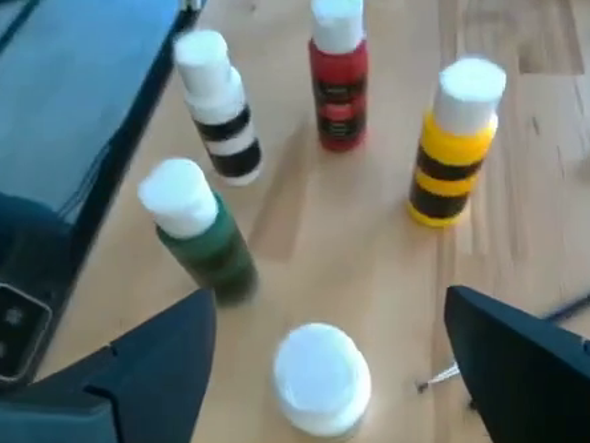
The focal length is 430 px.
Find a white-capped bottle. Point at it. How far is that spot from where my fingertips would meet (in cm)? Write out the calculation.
Where the fingertips would meet: pixel (339, 301), depth ≈ 10.9 cm
White-capped bottle: pixel (320, 377), depth ≈ 12.8 cm
Forward = object depth − fingertip depth = 12.8 − 10.9 = 1.9 cm
Right of the fingertips ≈ -0.4 cm
Down from the fingertips ≈ 2.6 cm
Distance = √(forward² + right² + down²) = √(1.9² + (-0.4)² + 2.6²) = 3.2 cm
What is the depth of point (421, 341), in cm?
22.6
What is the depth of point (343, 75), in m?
0.239
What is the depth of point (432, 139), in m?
0.203
